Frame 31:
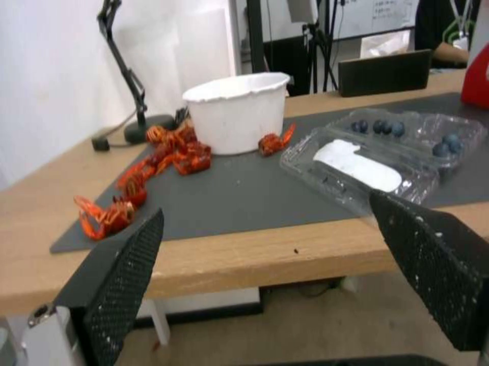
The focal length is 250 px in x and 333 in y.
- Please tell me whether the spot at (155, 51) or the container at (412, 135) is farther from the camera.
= spot at (155, 51)
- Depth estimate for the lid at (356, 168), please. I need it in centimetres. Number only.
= 32.2
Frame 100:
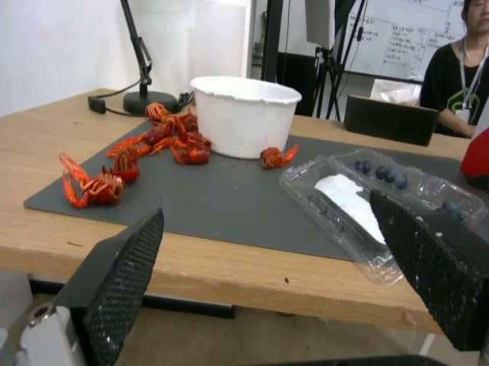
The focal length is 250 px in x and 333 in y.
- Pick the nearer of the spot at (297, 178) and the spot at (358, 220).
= spot at (358, 220)
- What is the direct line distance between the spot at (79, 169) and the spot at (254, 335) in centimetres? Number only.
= 101.4
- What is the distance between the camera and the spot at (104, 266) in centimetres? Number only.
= 7.7
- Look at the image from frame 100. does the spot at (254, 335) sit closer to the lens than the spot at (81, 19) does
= Nope
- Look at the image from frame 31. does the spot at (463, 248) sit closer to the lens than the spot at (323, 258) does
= Yep
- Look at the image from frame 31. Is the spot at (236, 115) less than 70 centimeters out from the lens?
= Yep
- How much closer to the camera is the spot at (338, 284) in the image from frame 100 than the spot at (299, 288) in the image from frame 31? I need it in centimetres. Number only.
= 104.4
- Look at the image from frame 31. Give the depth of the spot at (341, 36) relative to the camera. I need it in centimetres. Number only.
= 238.4
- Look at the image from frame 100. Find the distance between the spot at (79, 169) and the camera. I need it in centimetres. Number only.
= 32.5
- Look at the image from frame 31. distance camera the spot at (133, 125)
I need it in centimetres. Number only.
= 71.5
